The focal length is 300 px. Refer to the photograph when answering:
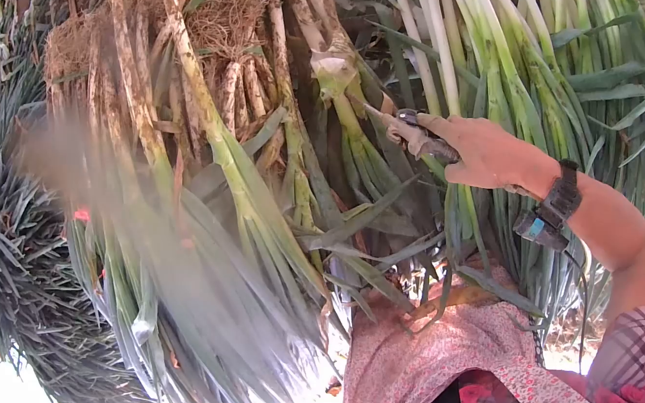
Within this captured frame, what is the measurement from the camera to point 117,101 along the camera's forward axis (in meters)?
0.355

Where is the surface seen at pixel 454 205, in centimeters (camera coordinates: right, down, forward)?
(22.7, 0.8, 47.8)

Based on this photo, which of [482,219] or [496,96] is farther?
[482,219]

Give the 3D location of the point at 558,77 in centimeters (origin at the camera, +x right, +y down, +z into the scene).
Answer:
(41.0, -20.7, 36.1)

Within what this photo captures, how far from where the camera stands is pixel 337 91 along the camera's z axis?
416mm

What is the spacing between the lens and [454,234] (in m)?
0.485

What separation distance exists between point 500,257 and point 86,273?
89.2 centimetres

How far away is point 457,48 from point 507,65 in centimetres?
12.0

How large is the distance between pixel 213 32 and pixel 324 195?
1.019 feet

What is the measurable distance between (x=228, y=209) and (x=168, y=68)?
227 mm

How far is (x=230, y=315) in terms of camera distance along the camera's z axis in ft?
1.414

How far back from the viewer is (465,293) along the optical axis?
21.43 inches

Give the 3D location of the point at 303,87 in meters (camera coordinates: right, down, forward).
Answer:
(-0.035, -0.216, 0.541)

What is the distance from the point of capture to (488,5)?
13.61 inches

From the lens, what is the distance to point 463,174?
1.033 ft

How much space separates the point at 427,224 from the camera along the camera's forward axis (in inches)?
23.21

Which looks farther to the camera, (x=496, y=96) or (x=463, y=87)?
(x=463, y=87)

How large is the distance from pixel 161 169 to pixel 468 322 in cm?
58.6

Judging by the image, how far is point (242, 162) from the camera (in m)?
0.396

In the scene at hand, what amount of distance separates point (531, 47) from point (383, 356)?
2.049ft
